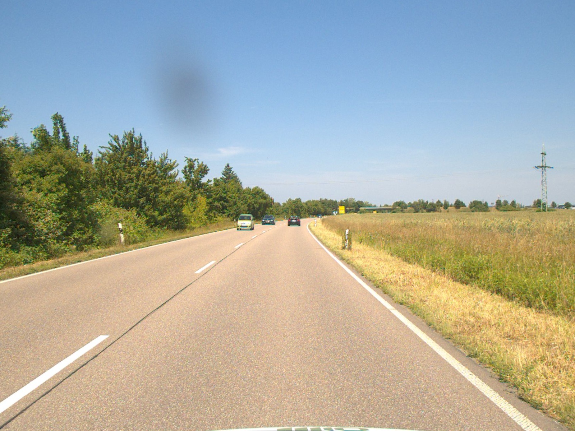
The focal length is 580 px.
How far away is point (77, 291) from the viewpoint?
11655 millimetres

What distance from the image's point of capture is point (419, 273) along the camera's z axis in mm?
15291

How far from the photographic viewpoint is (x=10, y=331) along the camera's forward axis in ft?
25.0

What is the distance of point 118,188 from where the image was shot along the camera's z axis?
4219 cm

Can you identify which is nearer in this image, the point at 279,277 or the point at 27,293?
the point at 27,293

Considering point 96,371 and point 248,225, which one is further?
point 248,225

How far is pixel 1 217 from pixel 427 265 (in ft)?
46.4

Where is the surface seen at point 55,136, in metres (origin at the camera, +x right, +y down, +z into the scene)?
(-10.83, -3.53, 27.21)

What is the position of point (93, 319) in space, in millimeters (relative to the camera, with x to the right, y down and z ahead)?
(-2798, 1436, 8395)

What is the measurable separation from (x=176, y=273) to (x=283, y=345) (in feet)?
28.8

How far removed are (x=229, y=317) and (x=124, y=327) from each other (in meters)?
1.59

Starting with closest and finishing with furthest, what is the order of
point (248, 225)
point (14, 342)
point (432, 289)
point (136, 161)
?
1. point (14, 342)
2. point (432, 289)
3. point (136, 161)
4. point (248, 225)

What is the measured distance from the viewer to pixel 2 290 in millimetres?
11777

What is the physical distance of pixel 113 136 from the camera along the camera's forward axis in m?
42.9

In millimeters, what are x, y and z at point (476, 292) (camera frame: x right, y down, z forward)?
(3821, 1497, 11728)

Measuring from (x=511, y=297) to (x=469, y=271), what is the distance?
8.51ft

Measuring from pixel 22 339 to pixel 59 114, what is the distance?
2239 centimetres

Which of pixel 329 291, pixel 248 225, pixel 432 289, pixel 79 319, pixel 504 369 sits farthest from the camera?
pixel 248 225

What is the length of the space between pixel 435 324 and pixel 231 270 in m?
8.61

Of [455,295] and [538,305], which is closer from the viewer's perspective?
[538,305]

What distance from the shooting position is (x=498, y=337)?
6946 millimetres

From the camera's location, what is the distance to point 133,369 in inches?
228

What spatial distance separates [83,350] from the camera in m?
6.54
